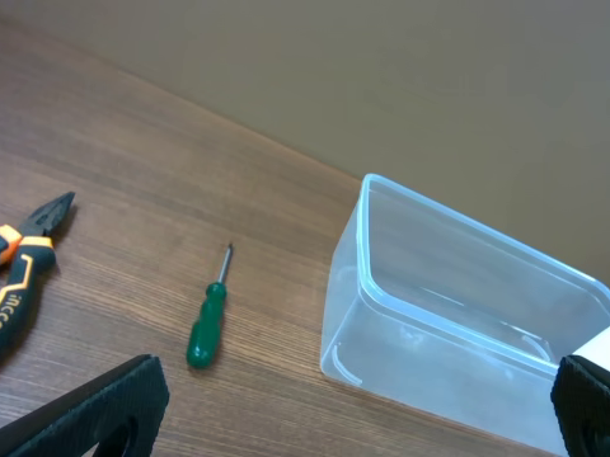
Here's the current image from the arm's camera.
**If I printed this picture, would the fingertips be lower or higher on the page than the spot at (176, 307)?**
Lower

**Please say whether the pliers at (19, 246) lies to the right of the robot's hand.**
No

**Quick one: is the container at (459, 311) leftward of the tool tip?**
No

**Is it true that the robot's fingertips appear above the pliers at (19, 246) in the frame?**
No

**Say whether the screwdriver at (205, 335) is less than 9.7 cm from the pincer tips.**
No

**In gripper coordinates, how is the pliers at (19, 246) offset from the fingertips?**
Left by 21.6 cm, then down by 5.0 cm, then forward by 15.4 cm

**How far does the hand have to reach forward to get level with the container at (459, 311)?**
Approximately 29.1 cm

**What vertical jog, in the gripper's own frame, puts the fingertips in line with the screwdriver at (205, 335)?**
Down by 10.9 cm

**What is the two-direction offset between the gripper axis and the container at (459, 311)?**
Right by 10.3 cm, then down by 20.3 cm

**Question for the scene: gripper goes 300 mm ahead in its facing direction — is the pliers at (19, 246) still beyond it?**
No

